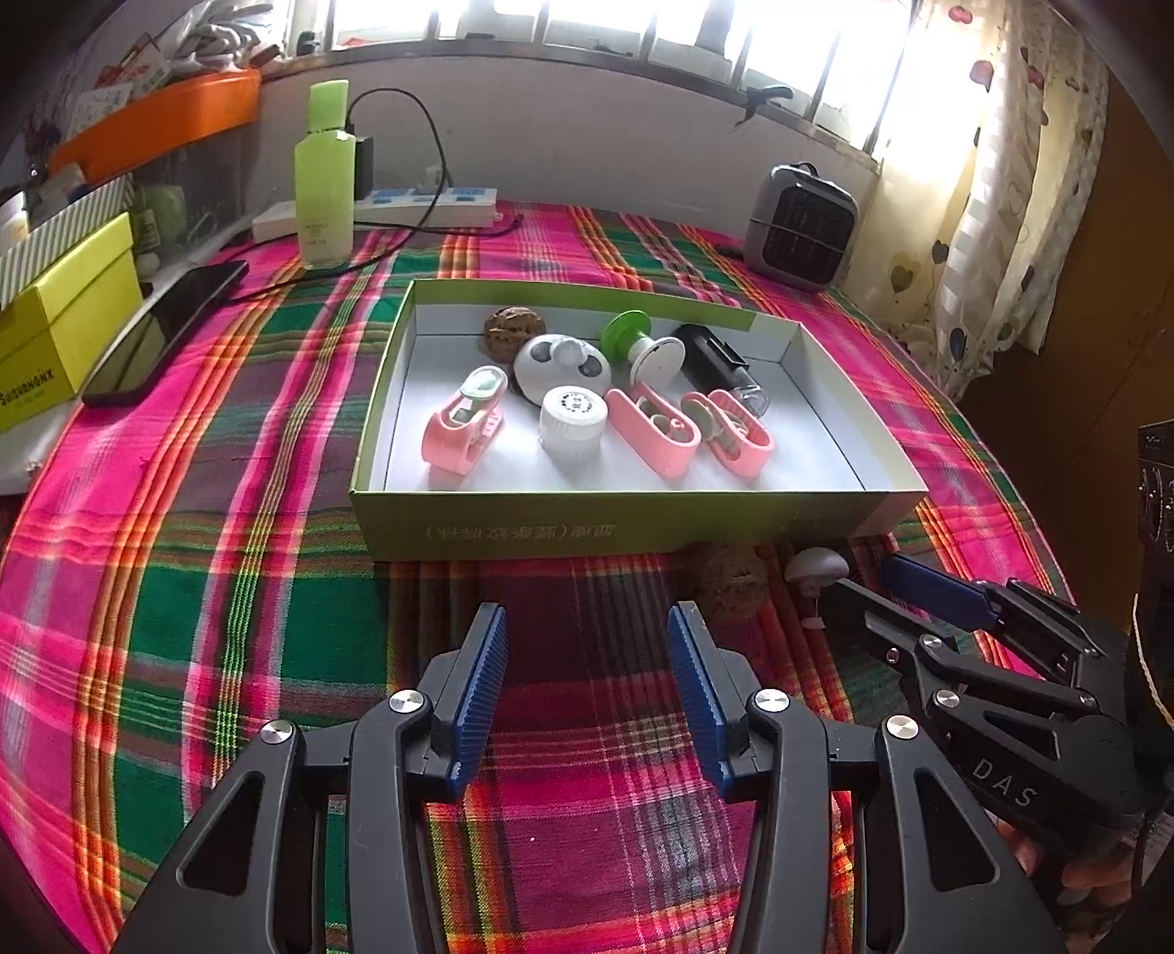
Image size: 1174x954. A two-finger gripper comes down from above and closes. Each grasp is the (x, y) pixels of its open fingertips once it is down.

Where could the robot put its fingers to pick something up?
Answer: [[622, 487], [629, 618]]

